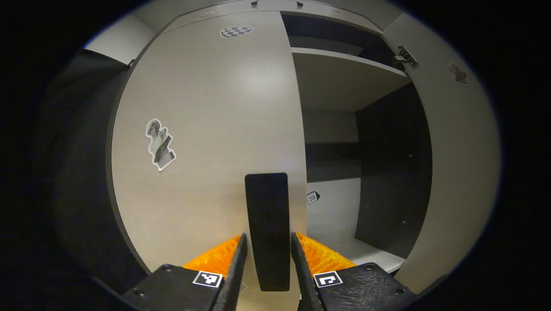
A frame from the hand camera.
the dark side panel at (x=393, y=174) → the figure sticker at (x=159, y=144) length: 422 millimetres
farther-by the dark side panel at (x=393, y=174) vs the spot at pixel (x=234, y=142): 132 millimetres
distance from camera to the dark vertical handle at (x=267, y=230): 127 millimetres
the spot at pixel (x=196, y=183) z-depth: 143 millimetres
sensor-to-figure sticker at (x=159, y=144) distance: 143 millimetres
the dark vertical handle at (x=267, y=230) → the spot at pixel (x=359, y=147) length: 429 millimetres
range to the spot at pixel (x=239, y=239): 128 millimetres
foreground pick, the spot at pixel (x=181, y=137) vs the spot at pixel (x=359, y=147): the spot at pixel (x=181, y=137)
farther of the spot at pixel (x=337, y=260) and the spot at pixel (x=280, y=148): the spot at pixel (x=280, y=148)
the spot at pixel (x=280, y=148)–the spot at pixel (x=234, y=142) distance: 43 millimetres
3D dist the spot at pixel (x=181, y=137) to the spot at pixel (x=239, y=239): 131 millimetres
